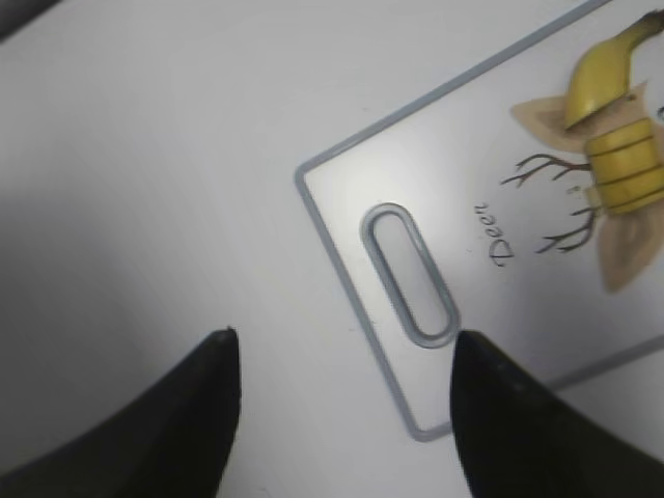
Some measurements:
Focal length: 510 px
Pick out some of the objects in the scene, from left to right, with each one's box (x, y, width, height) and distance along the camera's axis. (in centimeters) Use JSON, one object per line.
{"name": "white cutting board", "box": [298, 0, 366, 441], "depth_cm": 35.7}
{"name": "yellow toy banana", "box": [564, 10, 100, 120], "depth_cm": 30.7}
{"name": "yellow toy barrel", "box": [586, 118, 78, 97], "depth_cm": 30.2}

